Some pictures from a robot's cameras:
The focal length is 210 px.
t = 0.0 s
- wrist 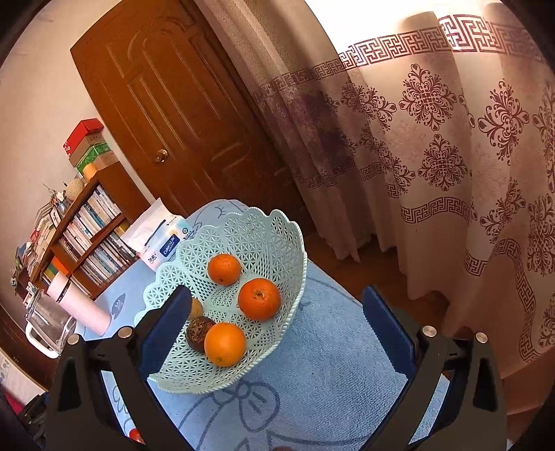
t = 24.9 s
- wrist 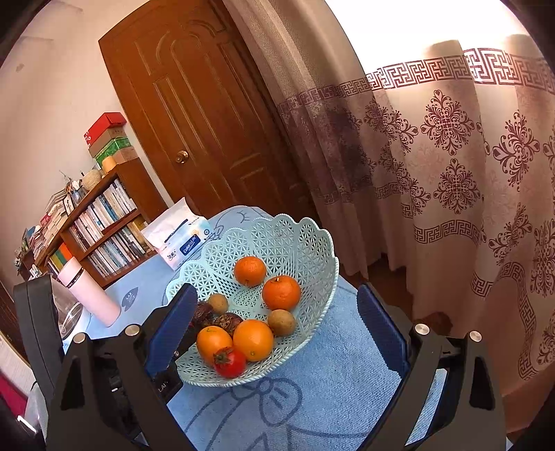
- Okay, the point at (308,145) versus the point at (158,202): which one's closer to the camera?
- The point at (308,145)
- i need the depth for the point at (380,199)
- Around 749 mm
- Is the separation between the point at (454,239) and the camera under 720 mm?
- Yes
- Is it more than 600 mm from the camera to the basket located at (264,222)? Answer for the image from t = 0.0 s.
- No
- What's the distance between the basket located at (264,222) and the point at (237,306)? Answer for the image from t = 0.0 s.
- Around 99 mm
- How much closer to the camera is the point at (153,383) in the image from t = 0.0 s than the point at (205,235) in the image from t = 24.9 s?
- 264 mm
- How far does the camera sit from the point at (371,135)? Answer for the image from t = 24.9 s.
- Around 635 mm
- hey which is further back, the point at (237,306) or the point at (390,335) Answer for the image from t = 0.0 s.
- The point at (237,306)
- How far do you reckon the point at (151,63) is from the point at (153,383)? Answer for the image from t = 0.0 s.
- Around 1328 mm
